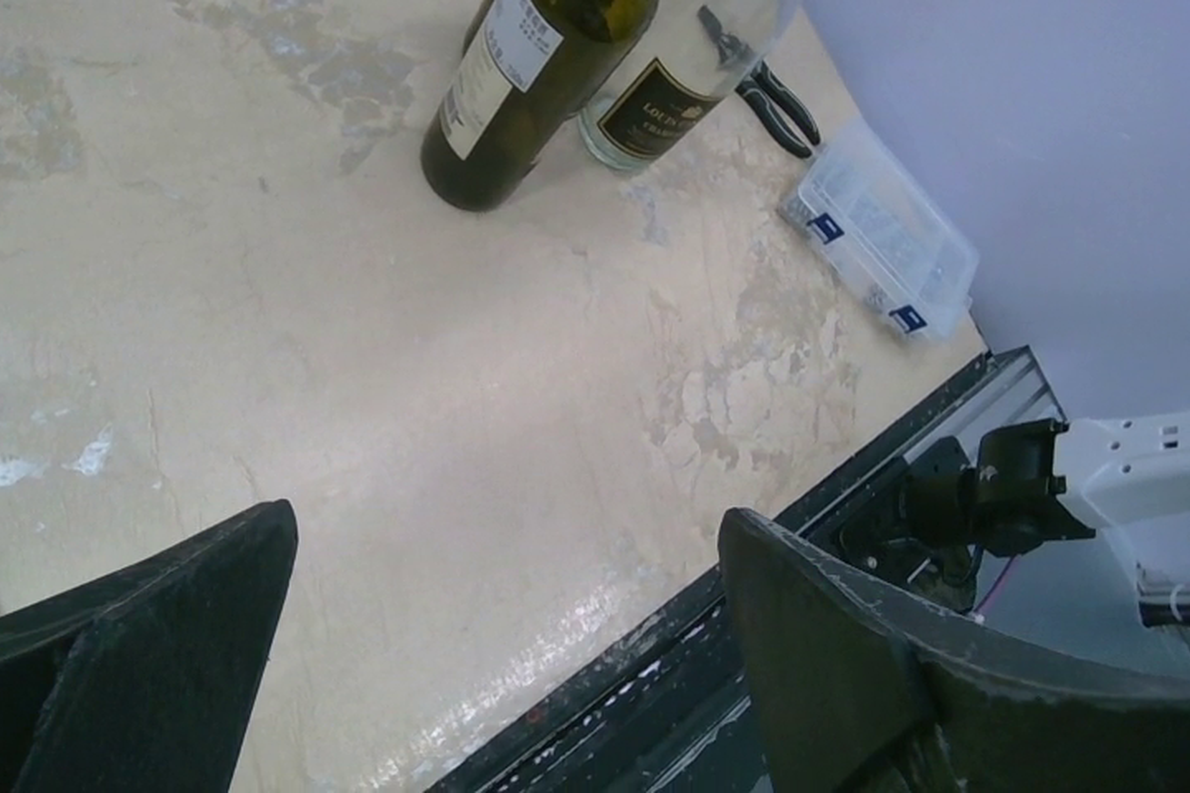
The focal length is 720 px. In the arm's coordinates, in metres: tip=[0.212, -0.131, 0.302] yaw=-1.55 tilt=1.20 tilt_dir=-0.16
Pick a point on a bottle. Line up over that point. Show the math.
Bottle: at (549, 45)
Where the gripper would land: (304, 593)
Error right in the image ≈ 0.067 m
Error up in the image ≈ 0.262 m
Image right, in the arm's axes = (cos(yaw), sin(yaw)) = (cos(-1.55), sin(-1.55)) = (0.021, -1.000)
Image up, in the arm's axes = (-sin(yaw), cos(yaw)) = (1.000, 0.021)
Move = error right × image right + error up × image up = 0.067 × (0.021, -1.000) + 0.262 × (1.000, 0.021) = (0.263, -0.061) m
New position = tip + move = (0.212, -0.131) + (0.263, -0.061) = (0.475, -0.192) m
Length of the move = √(0.263² + (-0.061)²) = 0.270 m
Lined up already (within 0.02 m)? 0.270 ≥ 0.02, so no
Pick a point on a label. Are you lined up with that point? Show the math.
Label: at (656, 114)
Where the gripper would land: (304, 593)
Error right in the image ≈ 0.198 m
Error up in the image ≈ 0.337 m
Image right, in the arm's axes = (cos(yaw), sin(yaw)) = (cos(-1.55), sin(-1.55)) = (0.021, -1.000)
Image up, in the arm's axes = (-sin(yaw), cos(yaw)) = (1.000, 0.021)
Move = error right × image right + error up × image up = 0.198 × (0.021, -1.000) + 0.337 × (1.000, 0.021) = (0.341, -0.191) m
New position = tip + move = (0.212, -0.131) + (0.341, -0.191) = (0.553, -0.322) m
Length of the move = √(0.341² + (-0.191)²) = 0.391 m
Lined up (within 0.02 m)? 0.391 ≥ 0.02, so no
